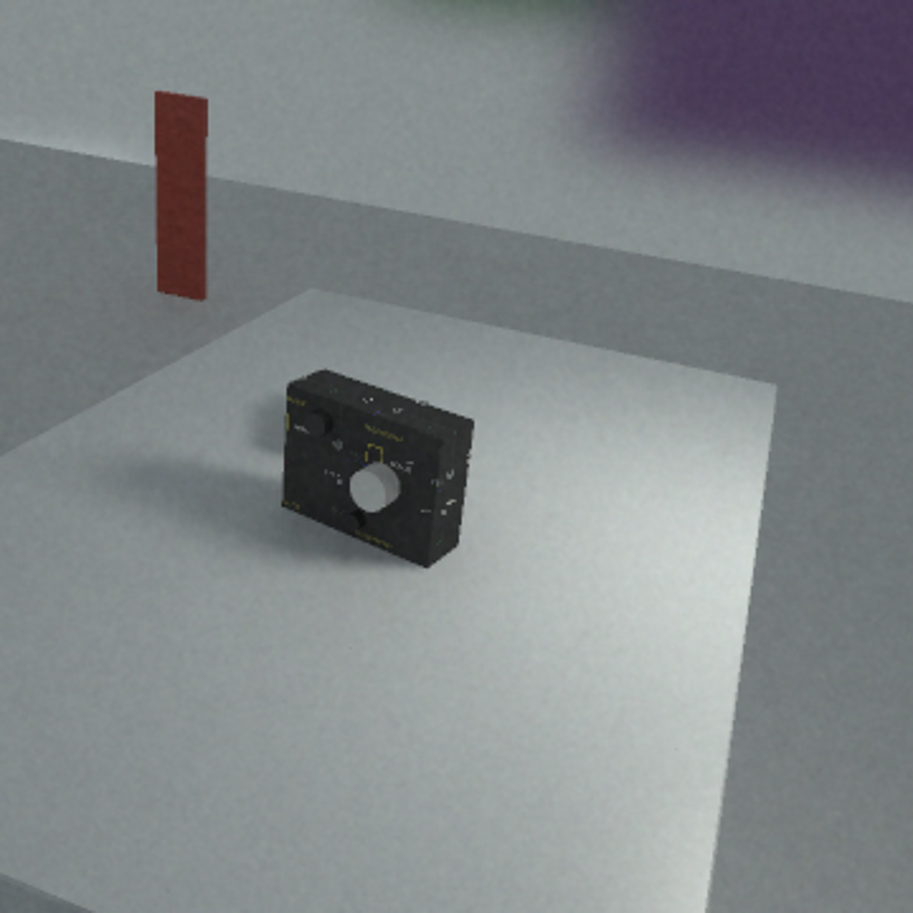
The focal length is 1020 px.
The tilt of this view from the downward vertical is 65 degrees.
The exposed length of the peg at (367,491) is 22 mm.
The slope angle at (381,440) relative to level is 90 degrees.
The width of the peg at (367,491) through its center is 38 mm.
